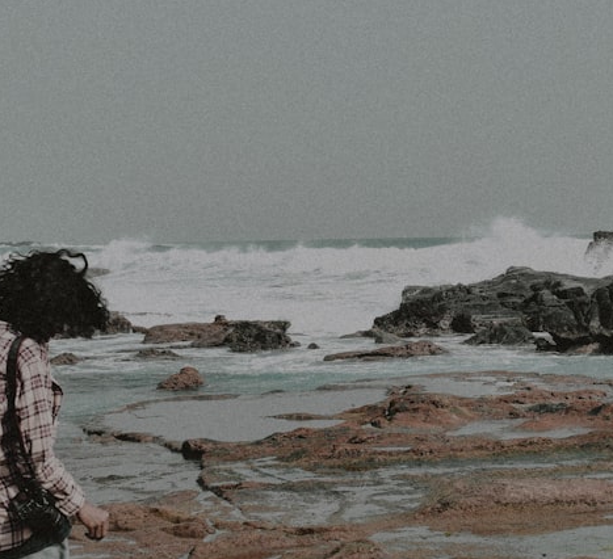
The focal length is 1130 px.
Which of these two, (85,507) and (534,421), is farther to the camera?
(534,421)

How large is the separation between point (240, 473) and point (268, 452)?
103 cm

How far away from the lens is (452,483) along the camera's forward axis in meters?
10.1

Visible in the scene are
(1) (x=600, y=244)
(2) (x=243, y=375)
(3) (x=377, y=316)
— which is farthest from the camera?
(1) (x=600, y=244)

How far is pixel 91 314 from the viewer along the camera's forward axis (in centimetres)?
347

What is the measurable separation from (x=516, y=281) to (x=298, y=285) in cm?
1550

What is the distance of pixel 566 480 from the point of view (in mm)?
9826

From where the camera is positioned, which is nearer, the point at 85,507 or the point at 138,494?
the point at 85,507

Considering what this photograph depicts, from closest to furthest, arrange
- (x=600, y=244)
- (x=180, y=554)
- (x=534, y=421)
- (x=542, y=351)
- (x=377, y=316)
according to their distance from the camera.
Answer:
1. (x=180, y=554)
2. (x=534, y=421)
3. (x=542, y=351)
4. (x=377, y=316)
5. (x=600, y=244)

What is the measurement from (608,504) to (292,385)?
10.3 metres

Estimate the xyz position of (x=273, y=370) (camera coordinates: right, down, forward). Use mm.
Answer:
(-634, 1770, 21795)

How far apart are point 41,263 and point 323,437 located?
9.48 m

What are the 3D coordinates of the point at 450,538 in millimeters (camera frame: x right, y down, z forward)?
(1069, 1920, 8286)

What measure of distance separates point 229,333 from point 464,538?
783 inches

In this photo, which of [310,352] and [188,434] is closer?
[188,434]

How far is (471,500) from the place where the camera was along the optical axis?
30.5 feet

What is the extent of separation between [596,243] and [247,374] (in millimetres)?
25379

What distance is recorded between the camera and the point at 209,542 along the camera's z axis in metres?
8.19

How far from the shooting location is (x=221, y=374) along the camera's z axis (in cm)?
2108

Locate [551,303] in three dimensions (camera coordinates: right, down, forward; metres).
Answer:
(6.44, 0.65, 29.70)

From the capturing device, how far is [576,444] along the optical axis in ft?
38.6

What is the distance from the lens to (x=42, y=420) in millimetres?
3298

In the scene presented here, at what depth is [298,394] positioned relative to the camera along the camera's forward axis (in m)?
17.6
